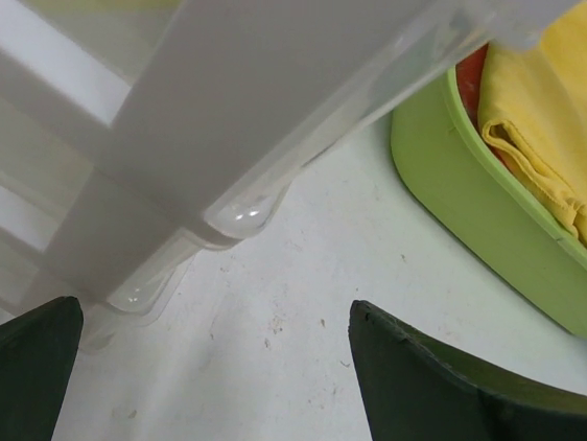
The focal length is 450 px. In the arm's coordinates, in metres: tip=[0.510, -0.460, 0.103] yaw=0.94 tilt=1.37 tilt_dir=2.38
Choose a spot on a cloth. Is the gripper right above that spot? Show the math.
Cloth: at (574, 130)
Spot straight below the gripper: (133, 355)
Gap right in the picture ≈ 0.318 m
Gap up in the picture ≈ 0.202 m
Picture right, in the arm's axes = (cos(yaw), sin(yaw)) = (cos(0.94), sin(0.94)) = (0.590, 0.808)
Picture up, in the arm's axes = (-sin(yaw), cos(yaw)) = (-0.808, 0.590)
Move = gap right × picture right + gap up × picture up = 0.318 × (0.590, 0.808) + 0.202 × (-0.808, 0.590) = (0.024, 0.376) m
New position = tip + move = (0.510, -0.460) + (0.024, 0.376) = (0.534, -0.084) m
Distance to move = √(0.024² + 0.376²) = 0.377 m
Lined up (within 0.02 m)? 0.377 ≥ 0.02, so no
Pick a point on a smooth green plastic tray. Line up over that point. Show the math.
Smooth green plastic tray: at (461, 182)
Spot straight below the gripper: (133, 355)
Gap right in the picture ≈ 0.222 m
Gap up in the picture ≈ 0.146 m
Picture right, in the arm's axes = (cos(yaw), sin(yaw)) = (cos(0.94), sin(0.94)) = (0.590, 0.808)
Picture up, in the arm's axes = (-sin(yaw), cos(yaw)) = (-0.808, 0.590)
Move = gap right × picture right + gap up × picture up = 0.222 × (0.590, 0.808) + 0.146 × (-0.808, 0.590) = (0.013, 0.266) m
New position = tip + move = (0.510, -0.460) + (0.013, 0.266) = (0.523, -0.194) m
Distance to move = √(0.013² + 0.266²) = 0.266 m
Lined up before moving (within 0.02 m)? 0.266 ≥ 0.02, so no
